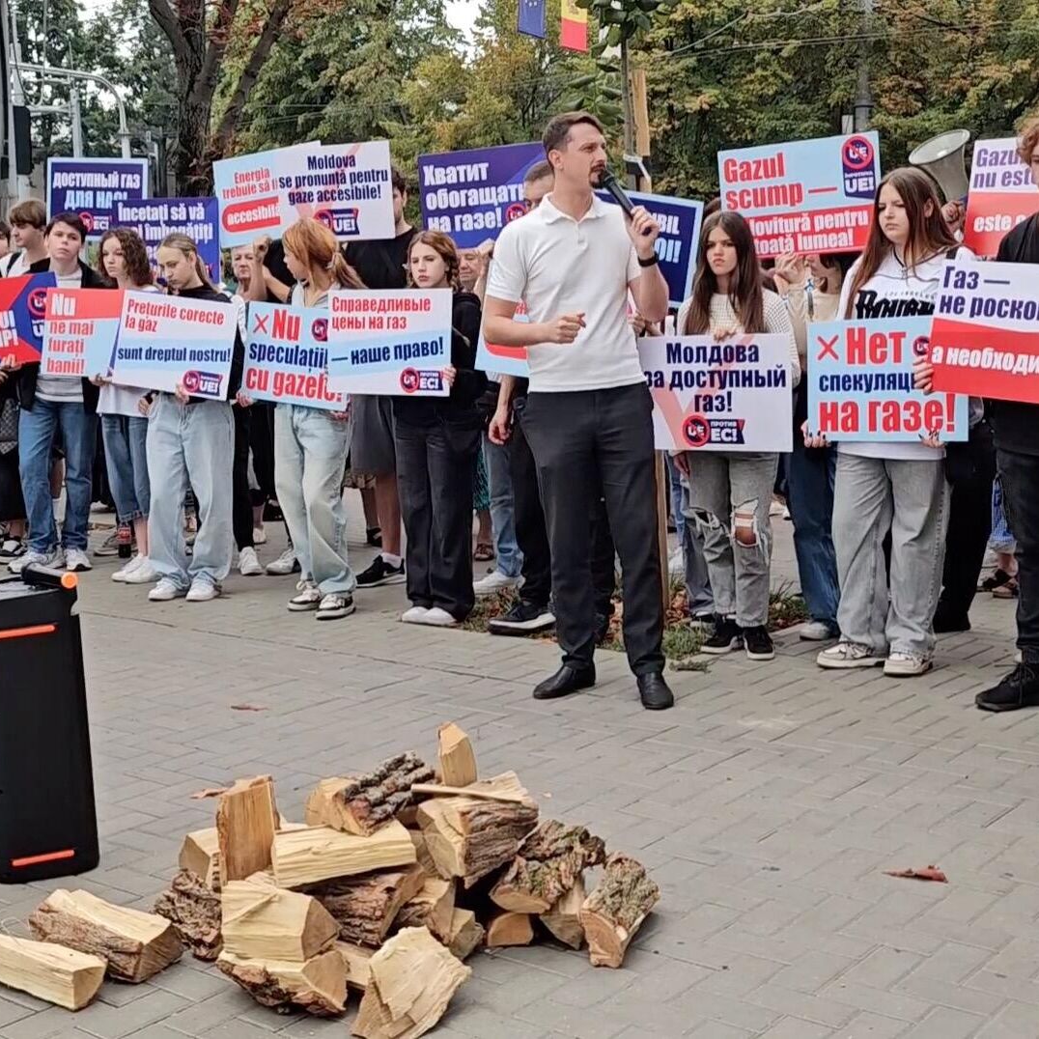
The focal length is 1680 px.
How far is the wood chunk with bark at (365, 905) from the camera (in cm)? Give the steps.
Opposite edges: (308, 893), (423, 869)
Real size ≈ 29.9 cm
Size in the image = √((423 - 308)² + (893 - 869)²) = 117 px
Depth = focal length · real size / size in the image = 1680 · 29.9 / 117 = 429.3 cm
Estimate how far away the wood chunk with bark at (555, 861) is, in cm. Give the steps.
Opposite edges: (499, 908), (587, 828)
Real size ≈ 31.6 cm
Size in the image = √((587 - 499)² + (908 - 828)²) = 119 px
Depth = focal length · real size / size in the image = 1680 · 31.6 / 119 = 446.1 cm
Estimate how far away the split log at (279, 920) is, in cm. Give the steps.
Opposite edges: (221, 923), (337, 923)
Real size ≈ 28.8 cm
Size in the image = 337 - 221 = 116 px
Depth = focal length · real size / size in the image = 1680 · 28.8 / 116 = 417.1 cm
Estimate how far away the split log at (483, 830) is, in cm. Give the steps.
Opposite edges: (418, 822), (538, 822)
Real size ≈ 31.8 cm
Size in the image = 538 - 418 = 120 px
Depth = focal length · real size / size in the image = 1680 · 31.8 / 120 = 445.2 cm
